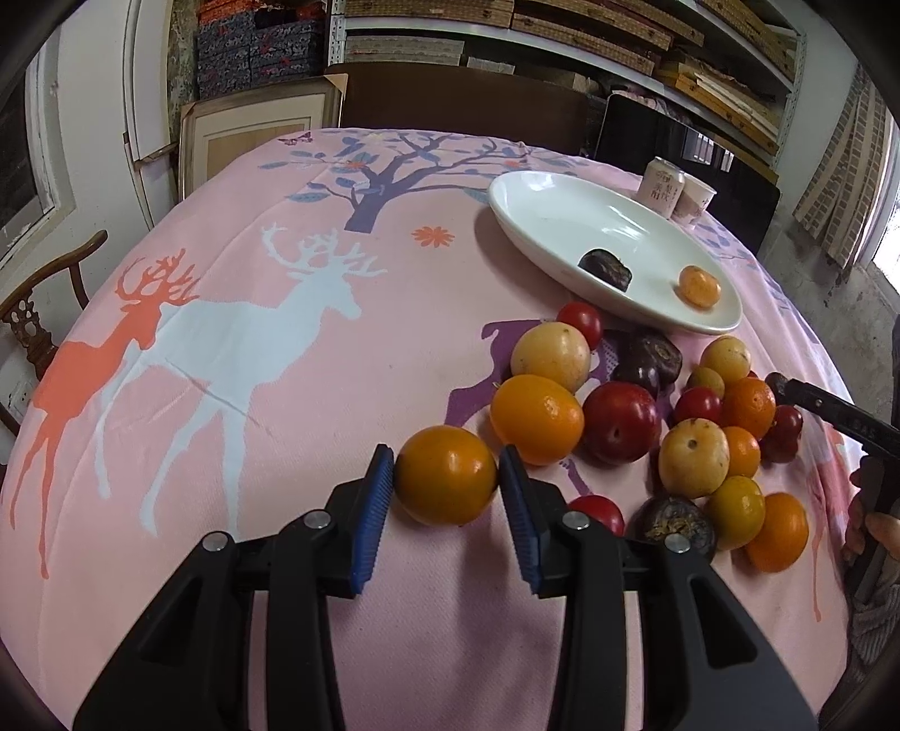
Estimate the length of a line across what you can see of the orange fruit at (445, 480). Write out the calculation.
Physical size ≈ 3.5 cm
Edge pixels: (445, 425), (445, 526)
Apparent size = 526 − 425 = 101 px
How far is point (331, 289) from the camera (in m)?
0.20
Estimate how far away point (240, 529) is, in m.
0.11
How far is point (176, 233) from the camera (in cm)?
22.3
